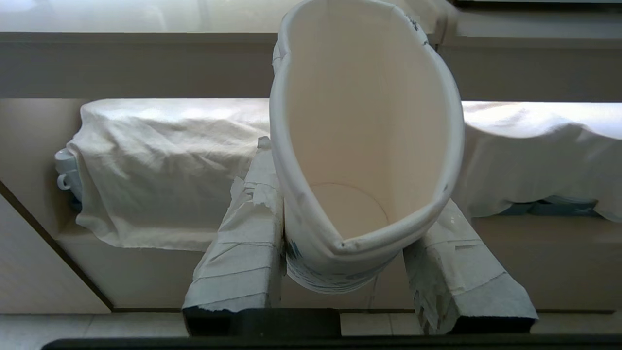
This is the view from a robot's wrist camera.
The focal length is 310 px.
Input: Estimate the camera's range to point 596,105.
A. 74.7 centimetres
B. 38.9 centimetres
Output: A
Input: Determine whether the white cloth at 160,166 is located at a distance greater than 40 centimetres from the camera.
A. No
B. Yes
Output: B
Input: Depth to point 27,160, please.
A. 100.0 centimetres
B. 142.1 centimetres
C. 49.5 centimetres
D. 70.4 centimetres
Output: D
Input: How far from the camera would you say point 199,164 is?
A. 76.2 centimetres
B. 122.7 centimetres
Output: A
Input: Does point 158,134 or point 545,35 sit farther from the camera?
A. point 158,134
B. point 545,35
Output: A
